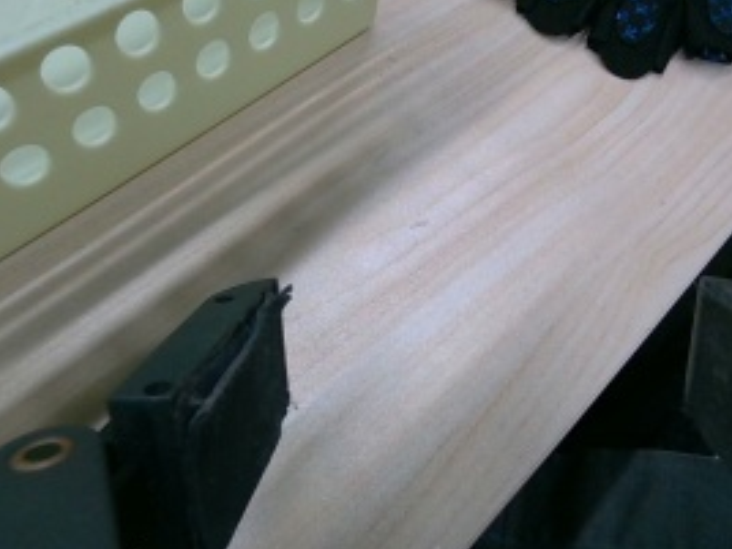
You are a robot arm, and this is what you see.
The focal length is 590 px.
Looking at this photo, what's the depth of pixel (140, 31), in millimeters?
Estimated at 120 mm.
What's the z-distance of the cream perforated basket at (69, 94) from the camera, in millimeters?
Approximately 119 mm.
Compute the depth of pixel (673, 105) in camera coordinates. In millimeters, please.
The camera is 175 mm from pixel (673, 105).
Which of pixel (408, 157) and pixel (533, 413) is at the greater distance from the camera?
That would be pixel (408, 157).
Give me the range from the camera to pixel (402, 39). In millimeters, please.
I'd estimate 181 mm.
Is pixel (383, 528) less than 200 mm from the camera? (yes/no)
Yes
Kindly provide the distance between the cream perforated basket at (69, 94) and pixel (91, 58). In millimeters, please.
My estimate is 8 mm.
